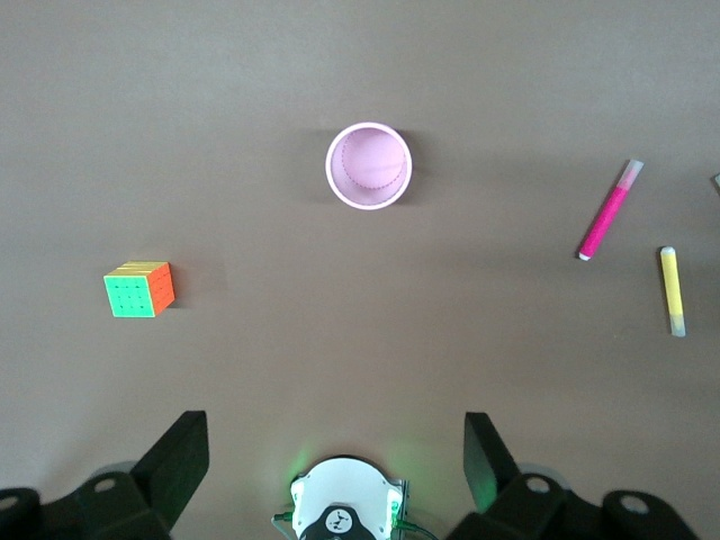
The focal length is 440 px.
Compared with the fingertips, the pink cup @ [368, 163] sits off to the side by 0.016 m right.
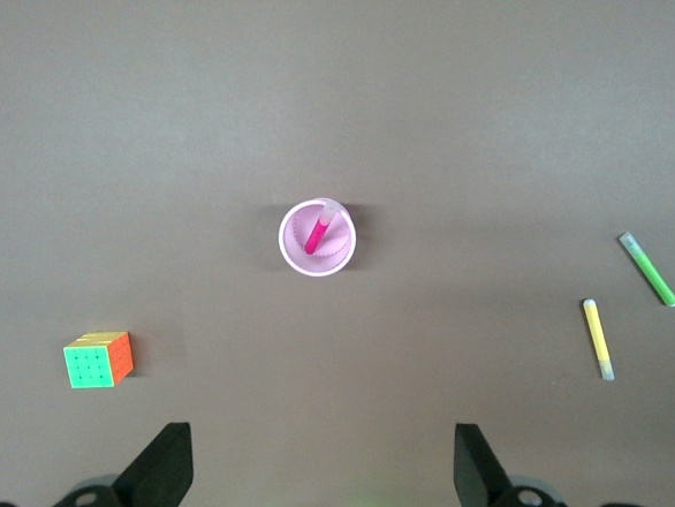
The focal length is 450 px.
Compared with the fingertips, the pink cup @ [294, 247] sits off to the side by 0.066 m left.
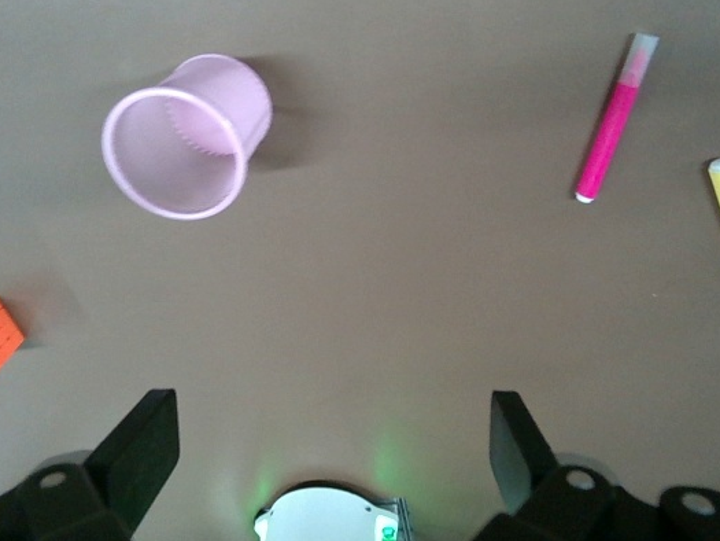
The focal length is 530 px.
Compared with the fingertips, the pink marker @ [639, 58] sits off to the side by 0.203 m right.
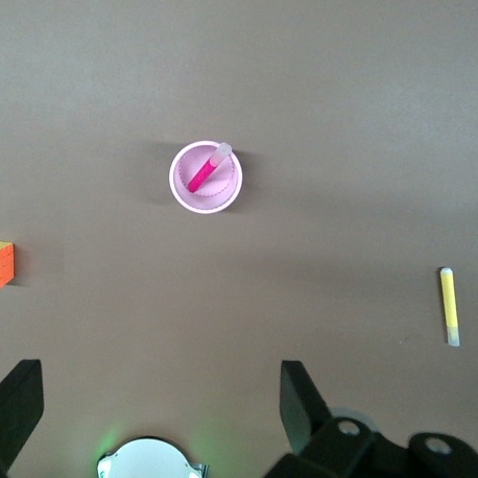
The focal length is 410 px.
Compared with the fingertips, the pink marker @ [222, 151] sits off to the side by 0.052 m right.
